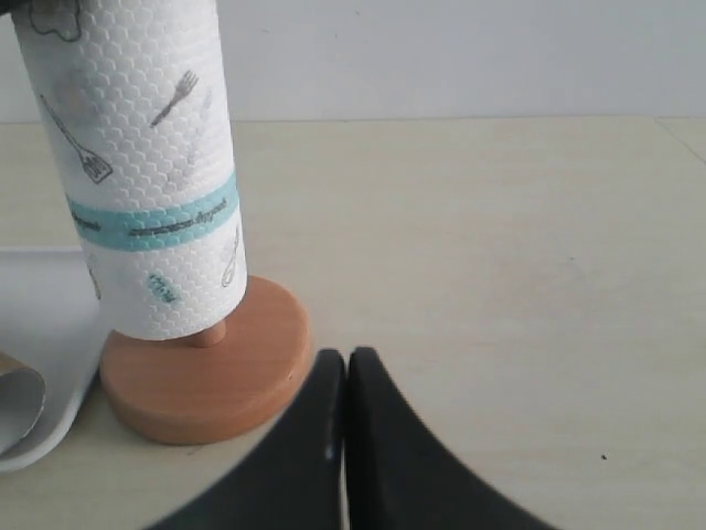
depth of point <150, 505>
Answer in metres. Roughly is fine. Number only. 0.27
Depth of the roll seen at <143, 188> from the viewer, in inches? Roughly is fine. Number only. 8
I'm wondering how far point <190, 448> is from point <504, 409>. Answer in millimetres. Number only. 175
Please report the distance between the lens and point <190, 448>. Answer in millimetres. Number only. 294
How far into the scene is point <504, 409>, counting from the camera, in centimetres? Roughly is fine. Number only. 31
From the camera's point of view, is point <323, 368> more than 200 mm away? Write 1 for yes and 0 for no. 0
